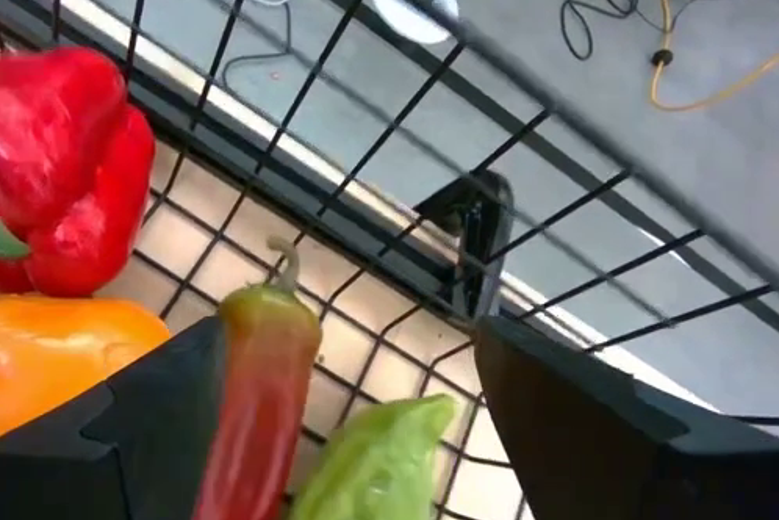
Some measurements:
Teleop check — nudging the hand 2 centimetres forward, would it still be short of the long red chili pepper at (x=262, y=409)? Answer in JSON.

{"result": true}

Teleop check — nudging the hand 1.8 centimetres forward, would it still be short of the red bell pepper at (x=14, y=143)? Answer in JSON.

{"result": true}

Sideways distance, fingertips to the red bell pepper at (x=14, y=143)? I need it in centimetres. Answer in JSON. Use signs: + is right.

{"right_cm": -8.8}

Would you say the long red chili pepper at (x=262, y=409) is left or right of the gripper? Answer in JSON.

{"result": "left"}

